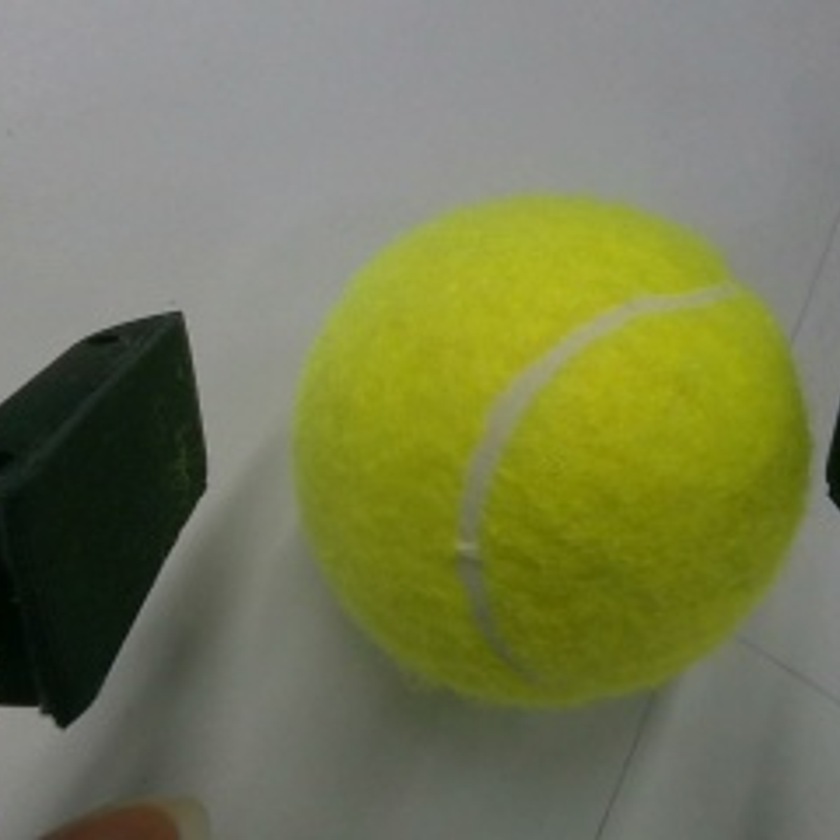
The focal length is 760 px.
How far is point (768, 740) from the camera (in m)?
0.129
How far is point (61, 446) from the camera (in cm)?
6.8
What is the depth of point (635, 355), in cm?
7.5
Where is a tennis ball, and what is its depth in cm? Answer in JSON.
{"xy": [554, 428], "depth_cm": 7.3}
